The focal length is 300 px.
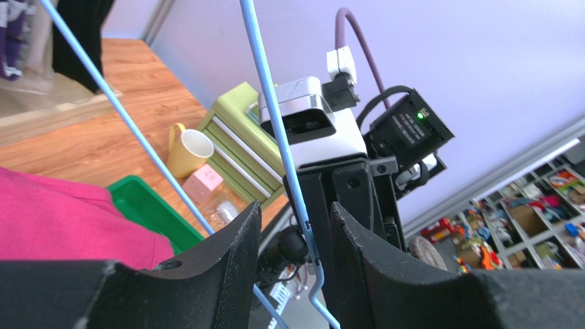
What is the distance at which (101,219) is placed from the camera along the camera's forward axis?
44.7cm

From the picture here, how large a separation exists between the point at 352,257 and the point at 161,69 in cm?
100.9

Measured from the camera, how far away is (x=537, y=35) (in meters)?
0.646

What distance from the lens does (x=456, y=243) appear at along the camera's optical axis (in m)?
4.826

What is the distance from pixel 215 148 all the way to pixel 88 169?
0.279 meters

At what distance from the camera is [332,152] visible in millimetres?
202

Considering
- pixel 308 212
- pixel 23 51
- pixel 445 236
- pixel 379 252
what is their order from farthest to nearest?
pixel 445 236, pixel 23 51, pixel 308 212, pixel 379 252

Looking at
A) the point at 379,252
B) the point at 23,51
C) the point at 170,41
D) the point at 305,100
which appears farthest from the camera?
the point at 170,41

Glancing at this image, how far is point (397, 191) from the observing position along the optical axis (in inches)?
12.51

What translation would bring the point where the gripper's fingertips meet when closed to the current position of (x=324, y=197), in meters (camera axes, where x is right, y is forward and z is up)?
(0.019, 0.044, -0.001)

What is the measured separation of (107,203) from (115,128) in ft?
0.869

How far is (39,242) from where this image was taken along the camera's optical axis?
375mm

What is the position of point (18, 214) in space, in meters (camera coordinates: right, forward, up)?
(-0.340, 0.360, -0.058)

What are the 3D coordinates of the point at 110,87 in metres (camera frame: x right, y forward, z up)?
(-0.424, 0.671, 0.182)

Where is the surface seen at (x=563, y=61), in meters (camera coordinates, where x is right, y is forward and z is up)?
(0.587, 0.647, 0.233)

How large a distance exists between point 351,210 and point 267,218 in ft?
2.229

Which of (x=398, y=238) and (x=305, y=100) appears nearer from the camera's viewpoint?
(x=305, y=100)

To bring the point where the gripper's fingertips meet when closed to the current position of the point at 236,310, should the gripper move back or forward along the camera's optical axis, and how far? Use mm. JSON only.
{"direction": "back", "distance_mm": 68}

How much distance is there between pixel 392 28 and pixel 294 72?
0.943ft

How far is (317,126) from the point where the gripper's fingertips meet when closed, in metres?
0.065

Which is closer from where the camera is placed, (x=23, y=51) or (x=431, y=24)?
(x=23, y=51)

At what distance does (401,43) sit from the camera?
29.24 inches

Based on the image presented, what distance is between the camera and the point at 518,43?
66.1cm

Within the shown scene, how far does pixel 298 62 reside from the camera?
0.854 meters

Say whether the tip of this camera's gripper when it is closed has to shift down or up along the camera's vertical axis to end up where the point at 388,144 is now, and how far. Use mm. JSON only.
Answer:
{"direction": "up", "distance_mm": 39}

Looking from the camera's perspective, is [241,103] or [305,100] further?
[241,103]

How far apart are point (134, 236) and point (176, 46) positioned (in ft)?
2.345
